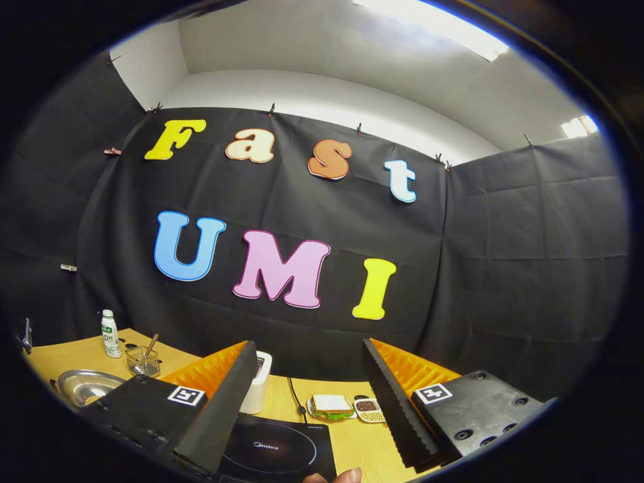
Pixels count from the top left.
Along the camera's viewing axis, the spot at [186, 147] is 84.6 cm out.
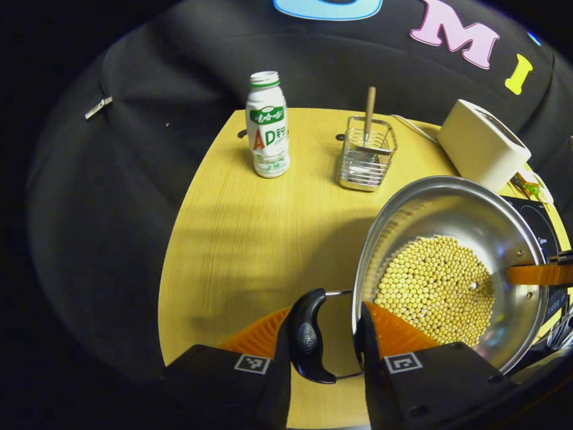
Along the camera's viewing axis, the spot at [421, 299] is 15.6 cm out.
